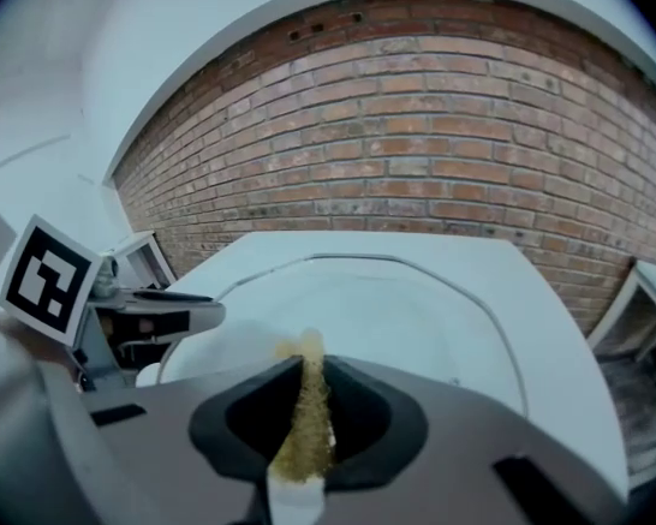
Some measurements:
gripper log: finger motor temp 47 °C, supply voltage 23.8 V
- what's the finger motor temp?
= The finger motor is at 47 °C.
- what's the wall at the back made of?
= It's made of brick.
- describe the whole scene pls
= A wide-angle gripper camera looks over a white surface with a large rounded outline on it, with a curved-looking red brick wall behind. The gripper's dark fingers are closed around a yellowish, porous-looking item with a white part at the near end. A black and white square marker sits at the left, near some other equipment.
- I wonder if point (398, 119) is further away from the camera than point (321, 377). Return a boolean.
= true
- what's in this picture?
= A gripper with dark fingers holds a yellowish, rough-textured item in front of a white surface and a brick wall.
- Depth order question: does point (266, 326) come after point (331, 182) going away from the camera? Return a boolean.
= false
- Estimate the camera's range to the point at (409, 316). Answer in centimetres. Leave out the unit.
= 23.6
